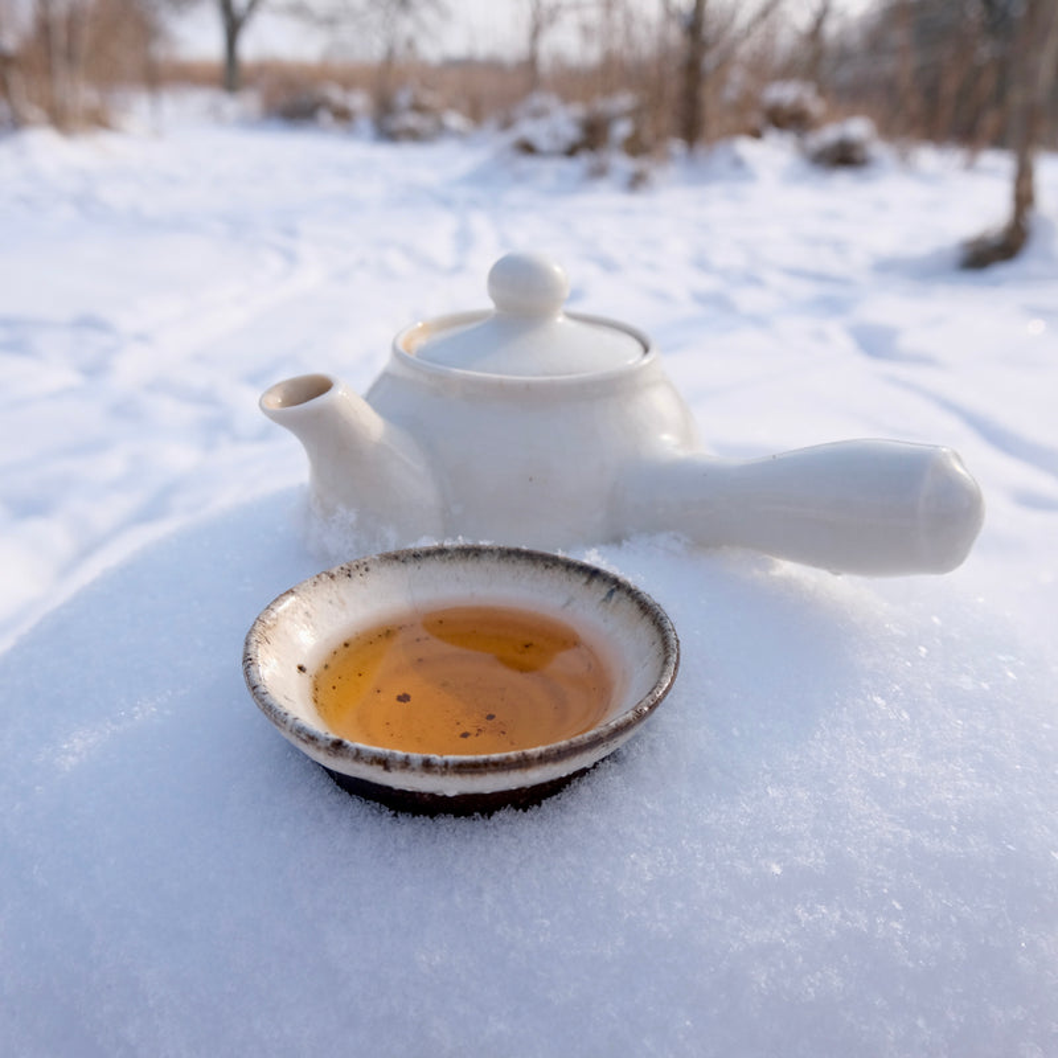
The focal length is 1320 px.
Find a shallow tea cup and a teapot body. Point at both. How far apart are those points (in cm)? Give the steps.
Shallow tea cup: pixel (434, 589), depth ≈ 27.5 cm
Teapot body: pixel (533, 443), depth ≈ 29.9 cm
Difference across the image ≈ 3.8 cm
Depth difference = 29.9 - 27.5 = 2.4 cm
Straight-line distance = √(difference across the image² + depth difference²) = √(3.8² + 2.4²) = 4.5 cm
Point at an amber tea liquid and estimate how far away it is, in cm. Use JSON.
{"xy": [464, 683], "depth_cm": 25.5}
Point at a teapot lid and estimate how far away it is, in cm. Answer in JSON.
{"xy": [530, 328], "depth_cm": 31.4}
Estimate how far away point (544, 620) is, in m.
0.27
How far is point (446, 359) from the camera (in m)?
0.31
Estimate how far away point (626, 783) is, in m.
0.25
